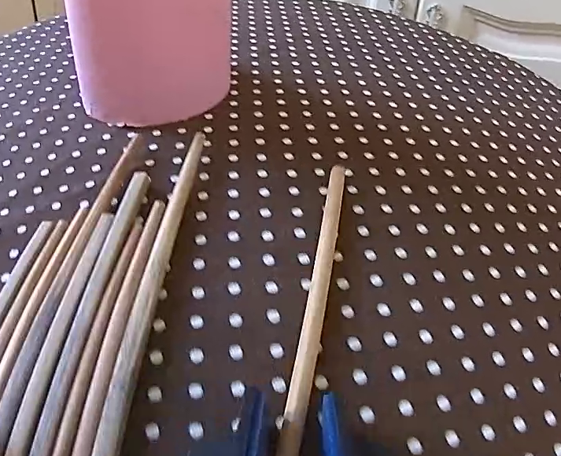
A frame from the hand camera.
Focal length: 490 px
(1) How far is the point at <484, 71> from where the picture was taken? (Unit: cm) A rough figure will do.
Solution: 30
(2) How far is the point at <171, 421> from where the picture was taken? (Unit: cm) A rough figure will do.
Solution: 13
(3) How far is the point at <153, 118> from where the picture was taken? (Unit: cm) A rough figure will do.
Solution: 22
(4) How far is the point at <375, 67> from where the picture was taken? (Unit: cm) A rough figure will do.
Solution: 29
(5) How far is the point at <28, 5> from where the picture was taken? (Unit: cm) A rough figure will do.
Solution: 88
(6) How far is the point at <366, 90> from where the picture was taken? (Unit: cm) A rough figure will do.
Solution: 26
